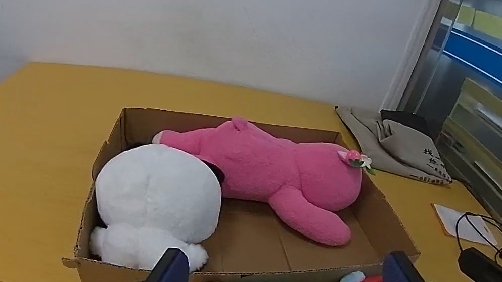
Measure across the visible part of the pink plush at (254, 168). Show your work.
True span ≈ 36.1 cm
Endpoints: (156, 136), (354, 202)
Span in pixels = √((354 - 156)² + (202 - 136)²) = 209 px
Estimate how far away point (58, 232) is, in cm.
34.6
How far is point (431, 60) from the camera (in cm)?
105.7
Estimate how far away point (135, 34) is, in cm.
81.9
